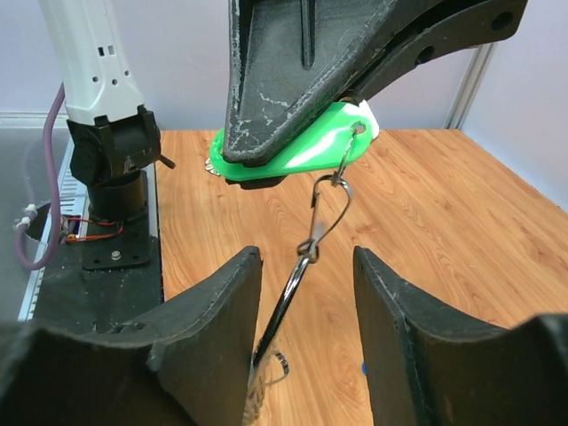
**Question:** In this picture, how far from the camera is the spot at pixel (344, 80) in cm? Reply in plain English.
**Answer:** It's roughly 10.9cm from the lens.

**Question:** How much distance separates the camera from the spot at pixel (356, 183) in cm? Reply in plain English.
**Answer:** The depth is 65.8cm.

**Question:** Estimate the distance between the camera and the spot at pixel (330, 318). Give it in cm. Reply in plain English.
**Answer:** 42.5cm or so.

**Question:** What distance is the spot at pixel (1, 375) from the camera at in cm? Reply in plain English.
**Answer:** Around 3.3cm.

